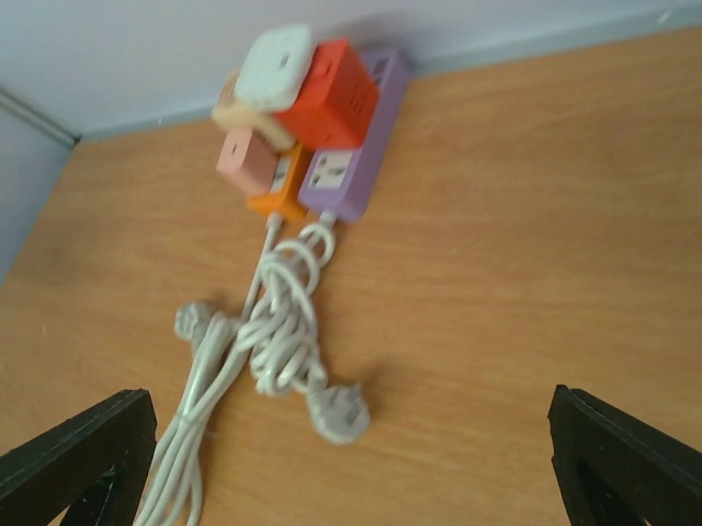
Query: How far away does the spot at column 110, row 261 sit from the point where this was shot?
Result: Around 0.532 m
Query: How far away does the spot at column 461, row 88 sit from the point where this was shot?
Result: Around 0.367 m
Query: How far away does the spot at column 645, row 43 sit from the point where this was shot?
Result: Around 0.300 m
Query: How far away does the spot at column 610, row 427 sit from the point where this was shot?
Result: Around 0.072 m
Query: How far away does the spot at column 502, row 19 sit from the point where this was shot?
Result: Around 0.348 m
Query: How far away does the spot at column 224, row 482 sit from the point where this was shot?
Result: Around 0.321 m
